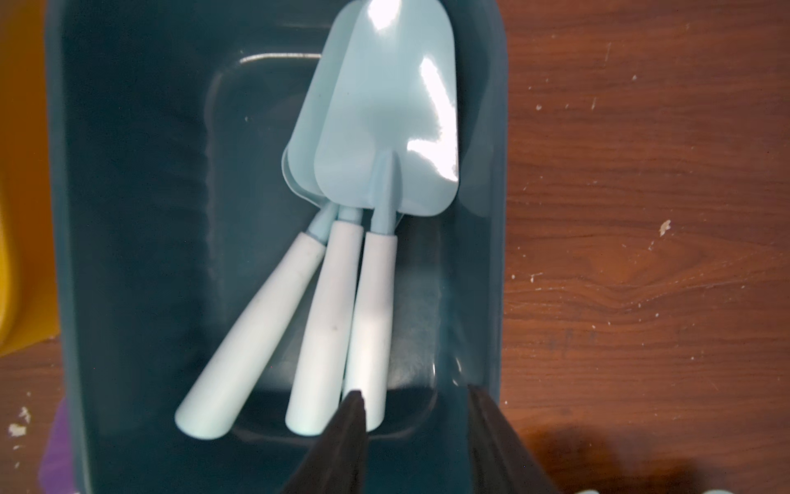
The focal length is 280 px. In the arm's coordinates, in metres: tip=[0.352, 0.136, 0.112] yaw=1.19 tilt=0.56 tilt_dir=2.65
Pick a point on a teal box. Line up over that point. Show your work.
Teal box: pixel (128, 214)
Going straight down, the gripper lands at: (397, 344)
Error right in the picture ≈ -0.130 m
Error up in the picture ≈ 0.067 m
Picture right, in the arm's axes = (cos(yaw), sin(yaw)) = (cos(1.19), sin(1.19)) = (0.372, 0.928)
Picture up, in the arm's axes = (-sin(yaw), cos(yaw)) = (-0.928, 0.372)
Move = error right × picture right + error up × picture up = -0.130 × (0.372, 0.928) + 0.067 × (-0.928, 0.372) = (-0.111, -0.096) m
New position = tip + move = (0.352, 0.136) + (-0.111, -0.096) = (0.241, 0.040) m
Length of the move = √((-0.111)² + (-0.096)²) = 0.147 m
Lined up to begin with (within 0.02 m)? 0.147 ≥ 0.02, so no
